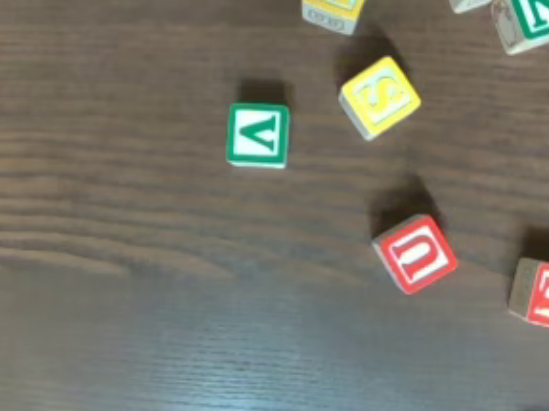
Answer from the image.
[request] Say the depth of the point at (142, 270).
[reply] approximately 35.1 cm
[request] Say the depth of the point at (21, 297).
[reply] approximately 35.5 cm
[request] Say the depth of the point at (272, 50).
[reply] approximately 34.9 cm
